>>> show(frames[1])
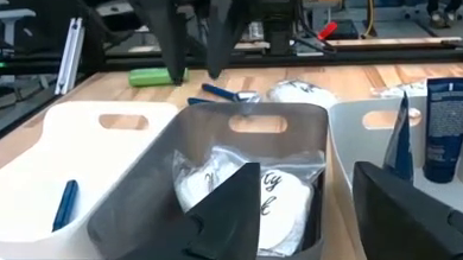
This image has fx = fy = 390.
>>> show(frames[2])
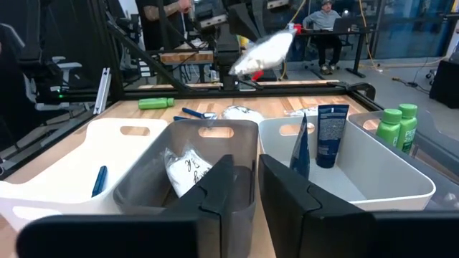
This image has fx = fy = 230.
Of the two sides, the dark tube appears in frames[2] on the right.
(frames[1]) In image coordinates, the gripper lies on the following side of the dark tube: left.
